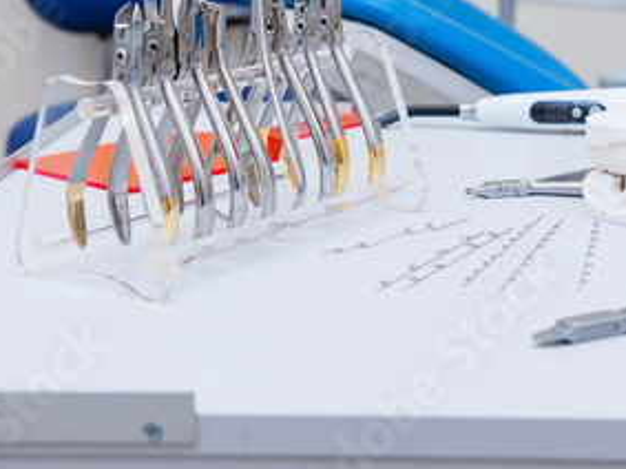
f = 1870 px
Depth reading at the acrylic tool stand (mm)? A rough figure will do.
approx. 1039 mm
